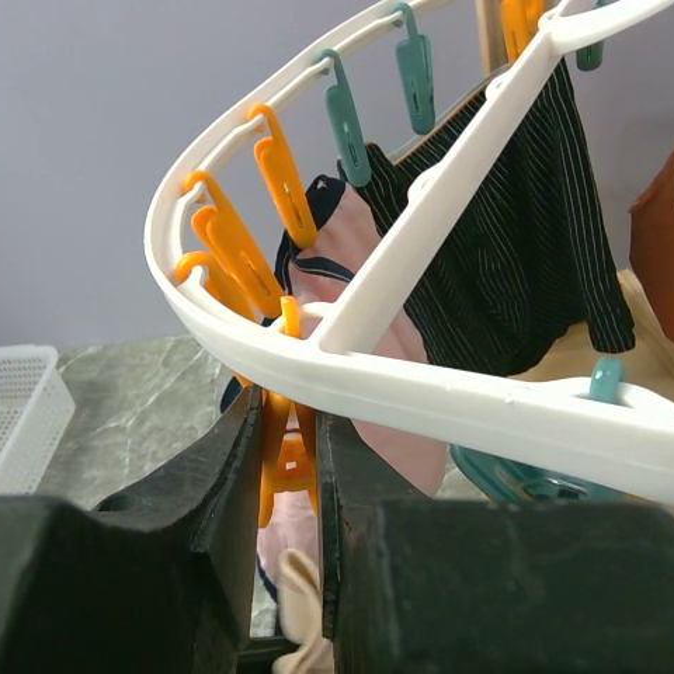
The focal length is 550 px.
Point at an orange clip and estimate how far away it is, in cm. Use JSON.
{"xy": [275, 162], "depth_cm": 26.1}
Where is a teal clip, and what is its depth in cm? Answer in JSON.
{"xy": [341, 106], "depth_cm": 28.7}
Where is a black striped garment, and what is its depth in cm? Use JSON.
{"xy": [521, 270], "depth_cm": 39.3}
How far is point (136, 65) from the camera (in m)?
0.553
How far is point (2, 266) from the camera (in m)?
0.818
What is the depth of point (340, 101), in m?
0.286
